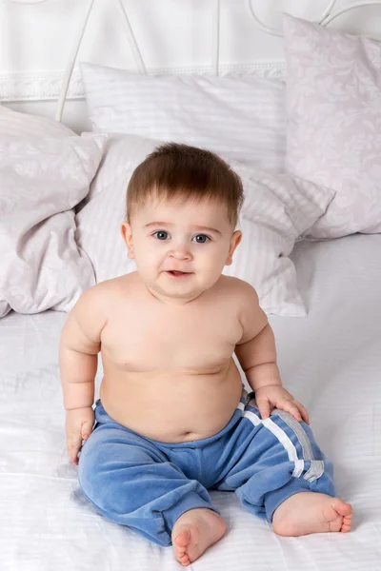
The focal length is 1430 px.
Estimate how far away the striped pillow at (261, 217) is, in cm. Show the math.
Edges: (75, 217), (294, 265)
True size ~ 34.2 cm
Size in pixels = sqrt((294 - 75)**2 + (265 - 217)**2) = 224 px
Distance from the camera = focal length * true size / size in pixels = 1430 * 34.2 / 224 = 218.3 cm
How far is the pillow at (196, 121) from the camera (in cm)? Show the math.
Edges: (88, 108), (285, 125)
True size ~ 33.2 cm
Size in pixels = sqrt((285 - 88)**2 + (125 - 108)**2) = 198 px
Distance from the camera = focal length * true size / size in pixels = 1430 * 33.2 / 198 = 239.8 cm
